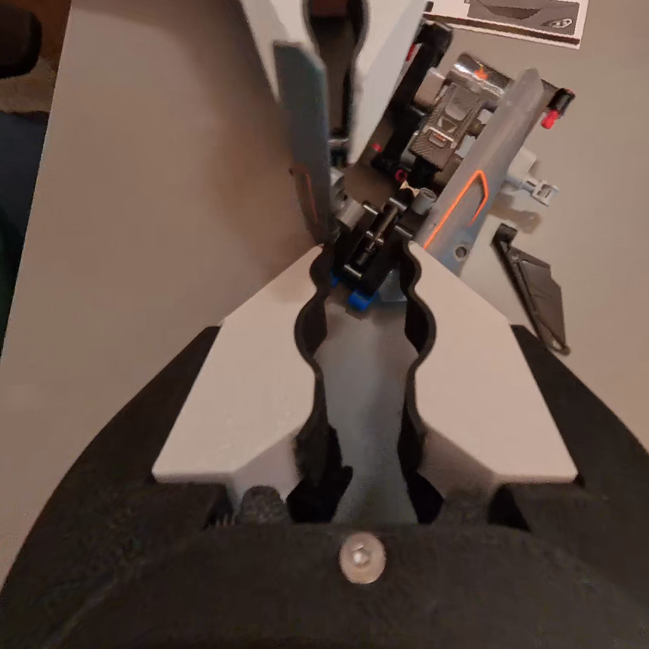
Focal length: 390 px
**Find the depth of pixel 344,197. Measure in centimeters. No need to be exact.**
About 15 cm.

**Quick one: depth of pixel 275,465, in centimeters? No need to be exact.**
About 7 cm.

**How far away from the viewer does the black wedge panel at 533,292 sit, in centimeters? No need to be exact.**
About 15 cm.

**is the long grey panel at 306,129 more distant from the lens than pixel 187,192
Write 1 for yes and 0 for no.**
0

